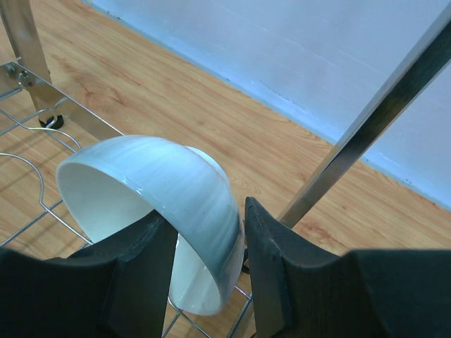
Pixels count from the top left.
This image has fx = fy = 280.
What is the Euclidean distance from the gripper fingertips to the plain white glazed ceramic bowl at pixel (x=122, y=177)? Tell me briefly. Answer: Something like 5.2cm.
